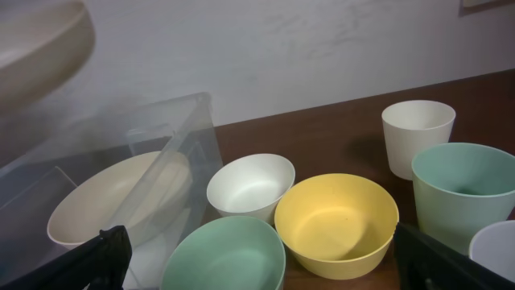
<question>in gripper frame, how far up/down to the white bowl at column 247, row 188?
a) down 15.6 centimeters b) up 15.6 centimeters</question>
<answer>a) down 15.6 centimeters</answer>
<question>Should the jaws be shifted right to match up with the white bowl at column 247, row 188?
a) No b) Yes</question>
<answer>a) No</answer>
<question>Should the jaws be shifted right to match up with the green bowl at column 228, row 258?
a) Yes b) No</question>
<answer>b) No</answer>
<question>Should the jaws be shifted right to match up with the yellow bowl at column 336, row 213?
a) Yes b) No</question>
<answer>a) Yes</answer>
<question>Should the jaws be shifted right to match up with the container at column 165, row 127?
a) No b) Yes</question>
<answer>a) No</answer>
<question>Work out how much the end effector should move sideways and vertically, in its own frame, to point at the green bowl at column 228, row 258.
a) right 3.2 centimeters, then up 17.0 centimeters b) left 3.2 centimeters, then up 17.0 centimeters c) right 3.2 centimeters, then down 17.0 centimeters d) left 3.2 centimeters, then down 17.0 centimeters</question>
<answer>d) left 3.2 centimeters, then down 17.0 centimeters</answer>
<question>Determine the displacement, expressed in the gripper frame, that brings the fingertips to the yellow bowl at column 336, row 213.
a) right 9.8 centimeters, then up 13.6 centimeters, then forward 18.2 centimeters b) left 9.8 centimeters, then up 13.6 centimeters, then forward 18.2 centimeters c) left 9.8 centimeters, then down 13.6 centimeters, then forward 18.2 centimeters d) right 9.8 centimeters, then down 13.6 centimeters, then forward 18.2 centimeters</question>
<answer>d) right 9.8 centimeters, then down 13.6 centimeters, then forward 18.2 centimeters</answer>
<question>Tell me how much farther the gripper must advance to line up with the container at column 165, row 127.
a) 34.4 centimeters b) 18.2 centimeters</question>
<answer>a) 34.4 centimeters</answer>
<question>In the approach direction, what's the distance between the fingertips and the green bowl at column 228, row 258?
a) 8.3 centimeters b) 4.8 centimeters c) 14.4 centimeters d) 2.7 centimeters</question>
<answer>c) 14.4 centimeters</answer>
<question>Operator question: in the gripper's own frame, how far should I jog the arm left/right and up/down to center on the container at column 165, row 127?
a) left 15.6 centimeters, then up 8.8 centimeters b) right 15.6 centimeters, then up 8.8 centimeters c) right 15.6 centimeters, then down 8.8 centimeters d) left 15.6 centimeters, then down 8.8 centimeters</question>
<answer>d) left 15.6 centimeters, then down 8.8 centimeters</answer>
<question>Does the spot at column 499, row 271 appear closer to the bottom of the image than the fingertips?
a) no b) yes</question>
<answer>b) yes</answer>
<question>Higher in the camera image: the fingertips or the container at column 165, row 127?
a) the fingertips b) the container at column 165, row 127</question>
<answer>b) the container at column 165, row 127</answer>
